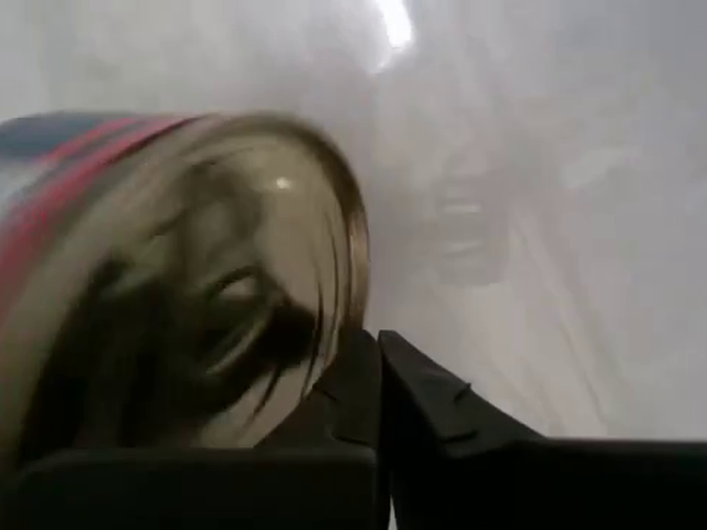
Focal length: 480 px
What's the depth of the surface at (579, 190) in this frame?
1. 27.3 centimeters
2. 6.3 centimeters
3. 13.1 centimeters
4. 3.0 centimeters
3

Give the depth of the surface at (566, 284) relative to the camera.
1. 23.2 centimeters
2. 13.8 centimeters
2

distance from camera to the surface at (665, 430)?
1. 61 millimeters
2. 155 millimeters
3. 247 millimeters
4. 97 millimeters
2

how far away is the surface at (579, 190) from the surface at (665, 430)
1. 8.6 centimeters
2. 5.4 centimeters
1

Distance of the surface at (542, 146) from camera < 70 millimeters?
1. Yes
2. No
2

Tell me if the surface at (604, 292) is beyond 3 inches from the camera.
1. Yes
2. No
1

